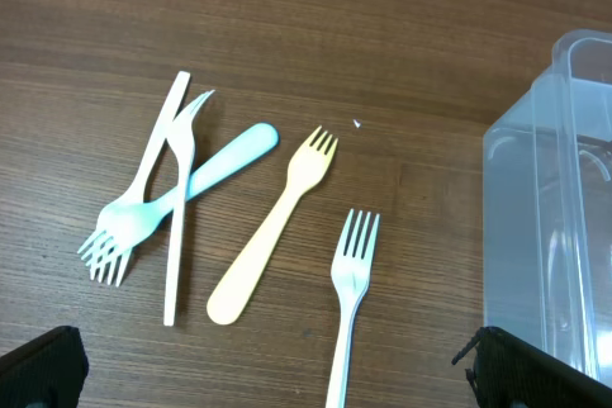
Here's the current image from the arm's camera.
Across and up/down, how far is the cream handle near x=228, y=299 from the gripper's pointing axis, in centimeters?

left: 3.4 / down: 10.2

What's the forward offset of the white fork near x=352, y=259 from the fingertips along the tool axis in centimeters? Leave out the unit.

16.6

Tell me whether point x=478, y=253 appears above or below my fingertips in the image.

above

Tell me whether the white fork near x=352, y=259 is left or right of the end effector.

right

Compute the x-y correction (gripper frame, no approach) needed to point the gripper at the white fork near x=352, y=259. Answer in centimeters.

right: 4.9 / down: 8.7

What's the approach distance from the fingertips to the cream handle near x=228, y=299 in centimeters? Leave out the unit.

14.0

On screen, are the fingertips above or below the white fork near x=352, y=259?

below

